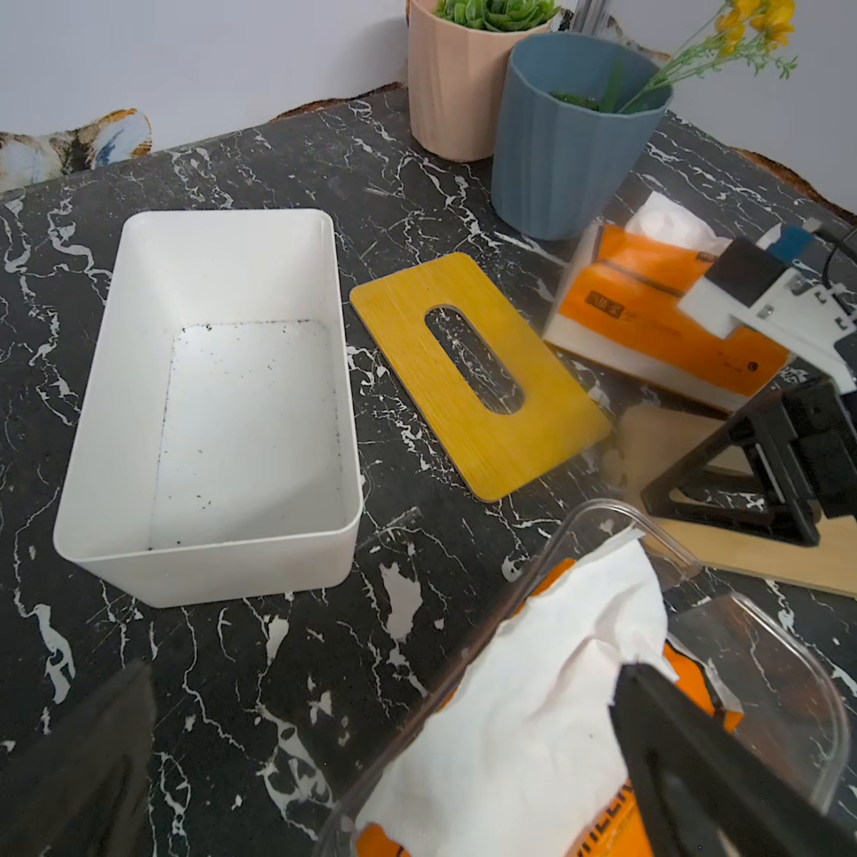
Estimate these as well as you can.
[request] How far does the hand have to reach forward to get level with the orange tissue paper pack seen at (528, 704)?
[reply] It's 5 cm.
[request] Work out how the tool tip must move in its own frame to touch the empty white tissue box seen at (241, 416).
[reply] Shift 11 cm to the left, 6 cm down and 24 cm forward.
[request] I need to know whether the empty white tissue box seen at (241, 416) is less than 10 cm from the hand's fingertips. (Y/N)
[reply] N
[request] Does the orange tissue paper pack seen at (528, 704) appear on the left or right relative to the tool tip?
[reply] The answer is right.
